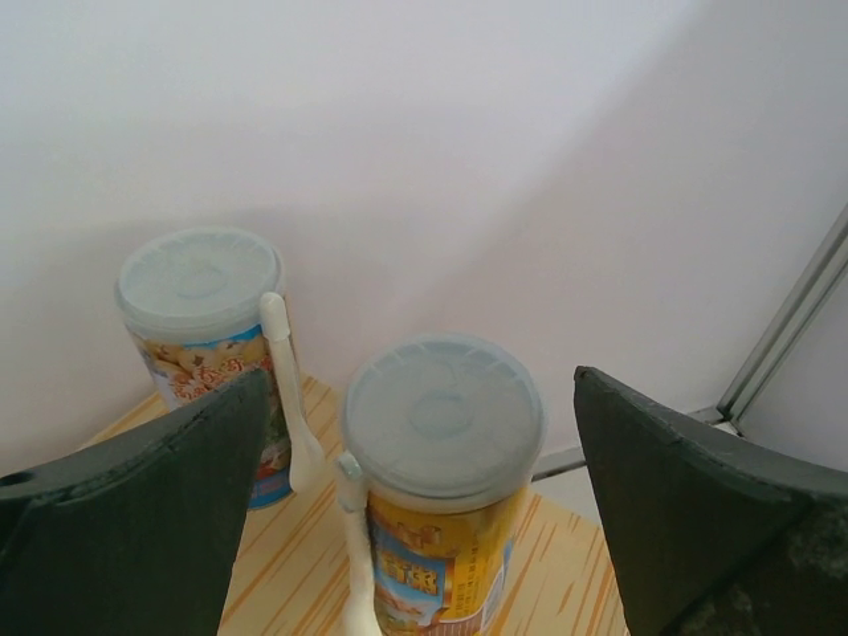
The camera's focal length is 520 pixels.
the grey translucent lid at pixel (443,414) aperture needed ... 6.1 cm
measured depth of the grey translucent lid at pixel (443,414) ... 15.9 cm
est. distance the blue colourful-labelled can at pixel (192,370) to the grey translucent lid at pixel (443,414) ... 10.7 cm
